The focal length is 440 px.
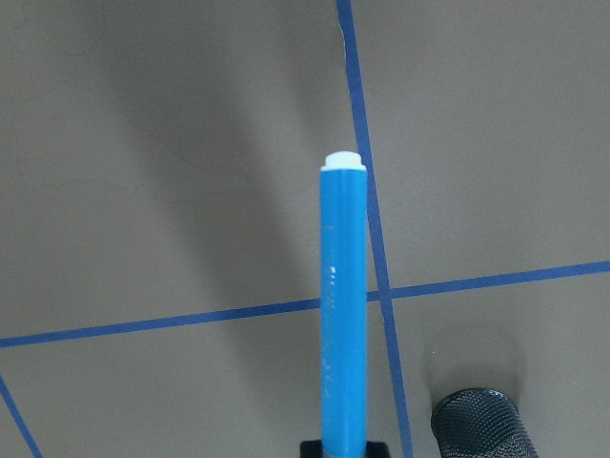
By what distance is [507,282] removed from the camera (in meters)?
0.372

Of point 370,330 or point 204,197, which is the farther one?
point 370,330

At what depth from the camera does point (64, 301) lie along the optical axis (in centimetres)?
41.1

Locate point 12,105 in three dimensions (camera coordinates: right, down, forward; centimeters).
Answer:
(-23.1, -9.6, 34.6)

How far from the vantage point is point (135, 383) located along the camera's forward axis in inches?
17.40

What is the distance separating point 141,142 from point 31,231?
13.6 cm

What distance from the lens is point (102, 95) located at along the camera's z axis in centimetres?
33.8

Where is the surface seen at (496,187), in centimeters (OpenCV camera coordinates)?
(14.9, -3.1, 34.2)

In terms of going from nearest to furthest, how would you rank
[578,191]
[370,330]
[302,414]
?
[578,191]
[370,330]
[302,414]

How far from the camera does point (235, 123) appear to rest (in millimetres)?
338

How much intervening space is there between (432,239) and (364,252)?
254 mm

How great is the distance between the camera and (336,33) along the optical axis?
310mm

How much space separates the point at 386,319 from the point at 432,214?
105 mm

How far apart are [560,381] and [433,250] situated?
7.21 inches

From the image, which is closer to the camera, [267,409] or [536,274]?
[536,274]

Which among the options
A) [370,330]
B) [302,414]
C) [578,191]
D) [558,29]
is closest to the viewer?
[558,29]

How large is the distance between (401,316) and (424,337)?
31mm

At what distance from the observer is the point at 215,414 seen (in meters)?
0.450

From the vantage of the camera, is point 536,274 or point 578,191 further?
point 536,274

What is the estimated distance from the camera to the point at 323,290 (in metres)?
0.126

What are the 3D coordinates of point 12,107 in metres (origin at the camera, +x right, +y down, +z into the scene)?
(-0.231, -0.095, 0.346)

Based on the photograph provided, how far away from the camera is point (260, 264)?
15.04 inches

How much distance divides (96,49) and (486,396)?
44.0cm
